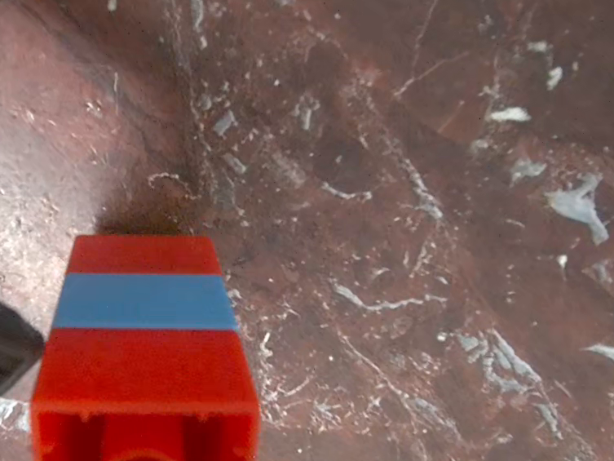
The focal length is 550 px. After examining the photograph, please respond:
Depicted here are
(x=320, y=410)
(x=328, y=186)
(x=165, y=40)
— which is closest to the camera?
(x=165, y=40)

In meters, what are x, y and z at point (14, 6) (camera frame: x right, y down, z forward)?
(-0.078, -0.057, 0.133)

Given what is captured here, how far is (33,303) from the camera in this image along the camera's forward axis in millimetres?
163

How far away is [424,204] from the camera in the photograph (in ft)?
0.619

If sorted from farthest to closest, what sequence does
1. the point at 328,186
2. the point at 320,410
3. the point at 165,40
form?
the point at 320,410
the point at 328,186
the point at 165,40

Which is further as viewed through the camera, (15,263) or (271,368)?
(271,368)

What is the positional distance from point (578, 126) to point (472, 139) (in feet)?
0.100

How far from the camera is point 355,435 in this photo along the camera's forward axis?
0.215 meters

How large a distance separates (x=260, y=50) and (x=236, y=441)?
106mm

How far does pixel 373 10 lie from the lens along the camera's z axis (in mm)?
163

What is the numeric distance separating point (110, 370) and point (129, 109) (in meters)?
0.092

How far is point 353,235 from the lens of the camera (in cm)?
18.6

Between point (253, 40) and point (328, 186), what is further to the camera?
point (328, 186)

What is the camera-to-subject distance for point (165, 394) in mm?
78

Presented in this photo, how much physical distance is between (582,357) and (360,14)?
5.43 inches

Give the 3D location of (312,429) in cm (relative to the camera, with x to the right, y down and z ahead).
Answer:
(0.0, 6.7, 21.0)

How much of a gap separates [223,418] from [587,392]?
18.0 cm

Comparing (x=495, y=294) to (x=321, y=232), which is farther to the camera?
(x=495, y=294)

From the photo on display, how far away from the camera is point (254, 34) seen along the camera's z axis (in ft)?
0.511

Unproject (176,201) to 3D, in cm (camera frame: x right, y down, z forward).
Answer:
(-4.0, -0.9, 16.5)

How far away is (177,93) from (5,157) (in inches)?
2.13

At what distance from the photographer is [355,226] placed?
0.607 feet

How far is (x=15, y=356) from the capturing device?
7.6 centimetres
